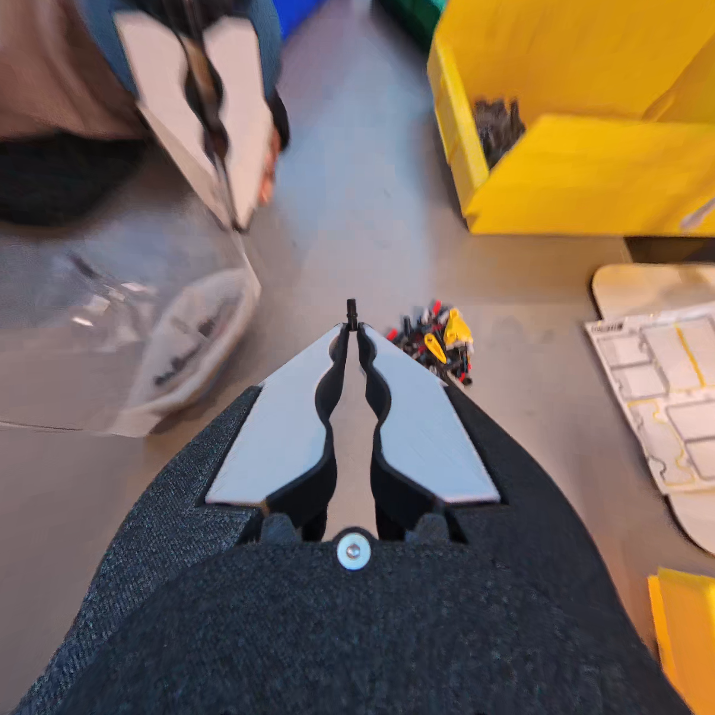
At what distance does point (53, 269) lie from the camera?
0.230 meters

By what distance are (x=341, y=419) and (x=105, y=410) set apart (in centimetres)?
15.2

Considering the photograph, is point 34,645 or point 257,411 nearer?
point 257,411

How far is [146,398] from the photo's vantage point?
18.2 cm

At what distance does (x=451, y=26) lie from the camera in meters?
0.285

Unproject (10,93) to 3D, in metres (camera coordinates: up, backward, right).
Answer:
(0.186, -0.211, -0.244)

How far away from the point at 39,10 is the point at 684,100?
1.907ft

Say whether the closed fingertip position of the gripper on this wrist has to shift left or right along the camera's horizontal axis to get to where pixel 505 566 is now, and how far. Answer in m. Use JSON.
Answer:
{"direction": "right", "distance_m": 0.025}

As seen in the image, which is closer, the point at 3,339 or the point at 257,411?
the point at 257,411

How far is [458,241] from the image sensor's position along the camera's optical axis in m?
0.274

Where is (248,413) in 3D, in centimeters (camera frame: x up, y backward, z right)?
(-1.6, -8.5, -3.1)

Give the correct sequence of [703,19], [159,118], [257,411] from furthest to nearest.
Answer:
1. [703,19]
2. [159,118]
3. [257,411]

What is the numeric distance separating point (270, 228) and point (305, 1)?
321mm

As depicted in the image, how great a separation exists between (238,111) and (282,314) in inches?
4.82

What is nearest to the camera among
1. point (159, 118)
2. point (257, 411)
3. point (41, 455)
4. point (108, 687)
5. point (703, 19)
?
point (108, 687)

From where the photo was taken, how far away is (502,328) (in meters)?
0.246

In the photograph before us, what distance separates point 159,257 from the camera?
242mm

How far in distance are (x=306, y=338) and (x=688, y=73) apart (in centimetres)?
50.4

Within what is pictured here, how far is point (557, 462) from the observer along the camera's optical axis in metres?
0.211

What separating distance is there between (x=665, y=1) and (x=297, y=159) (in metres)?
0.374

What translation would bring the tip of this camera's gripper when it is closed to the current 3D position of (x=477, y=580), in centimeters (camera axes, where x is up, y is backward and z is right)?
(-5.0, 10.5, 1.9)

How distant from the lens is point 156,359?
187mm

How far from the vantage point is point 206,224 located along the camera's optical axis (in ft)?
0.842

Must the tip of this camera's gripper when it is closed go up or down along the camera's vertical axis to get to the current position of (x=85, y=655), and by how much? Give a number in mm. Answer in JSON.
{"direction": "down", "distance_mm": 57}

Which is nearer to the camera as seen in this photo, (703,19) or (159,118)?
(159,118)

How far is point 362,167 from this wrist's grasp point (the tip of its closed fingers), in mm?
225

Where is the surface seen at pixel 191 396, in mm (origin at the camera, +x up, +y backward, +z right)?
(-24, -188, -104)
